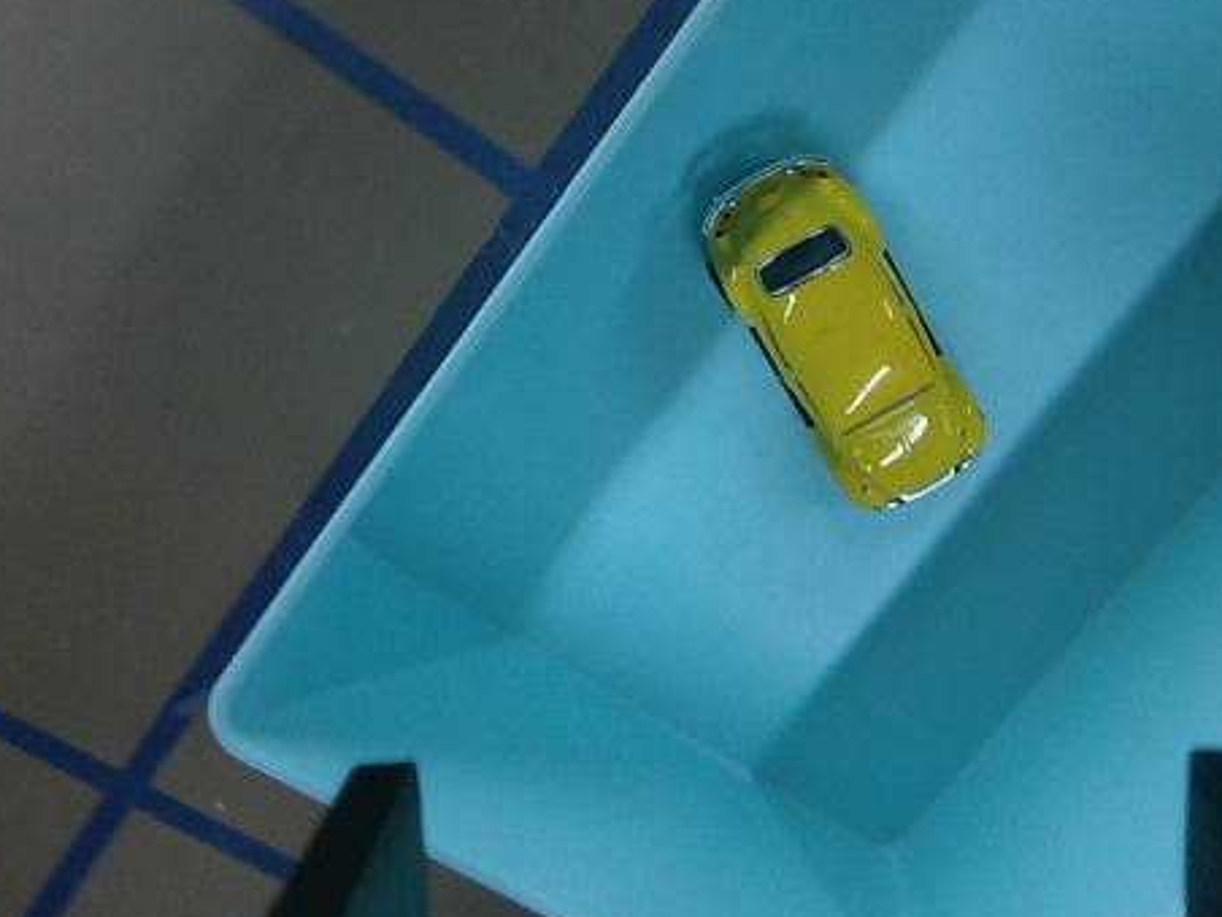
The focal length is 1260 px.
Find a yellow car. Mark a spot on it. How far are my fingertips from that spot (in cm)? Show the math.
Where the fingertips would meet: at (795, 780), depth ~ 16.0 cm
Yellow car: at (801, 266), depth ~ 35.5 cm
Ahead = object depth - fingertip depth = 35.5 - 16.0 = 19.5 cm
Right of the fingertips ~ 1.6 cm
Down from the fingertips ~ -7.5 cm
Total distance = sqrt(ahead**2 + right**2 + down**2) = sqrt(19.5**2 + 1.6**2 + (-7.5)**2) = 21.0 cm
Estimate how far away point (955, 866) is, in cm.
42.2
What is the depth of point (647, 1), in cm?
37.1
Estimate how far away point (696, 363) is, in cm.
39.5
